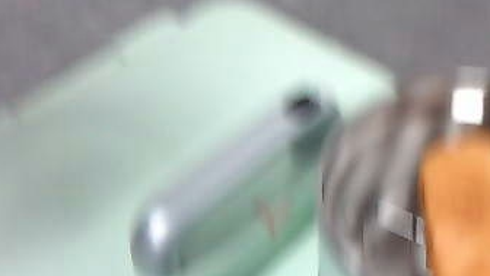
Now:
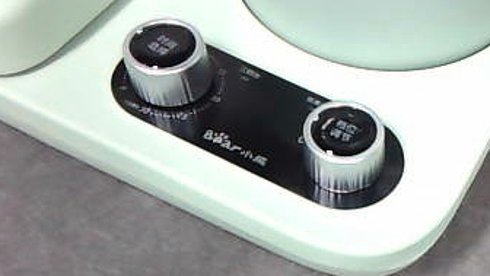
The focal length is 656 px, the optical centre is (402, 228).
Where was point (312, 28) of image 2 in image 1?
out of view
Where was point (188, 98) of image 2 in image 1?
out of view
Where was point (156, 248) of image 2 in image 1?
out of view
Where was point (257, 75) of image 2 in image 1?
out of view
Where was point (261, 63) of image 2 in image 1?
out of view
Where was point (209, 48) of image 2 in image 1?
out of view
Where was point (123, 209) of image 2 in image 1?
out of view
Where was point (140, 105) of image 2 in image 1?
out of view
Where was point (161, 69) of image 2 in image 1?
out of view
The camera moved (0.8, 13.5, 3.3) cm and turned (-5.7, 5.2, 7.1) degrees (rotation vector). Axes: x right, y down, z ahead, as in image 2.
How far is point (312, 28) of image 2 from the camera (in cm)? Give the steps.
Same point in image 1: out of view, so can't triangulate
Depth ≈ 29.8 cm
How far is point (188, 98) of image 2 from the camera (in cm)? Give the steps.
Same point in image 1: out of view, so can't triangulate
Depth ≈ 28.0 cm
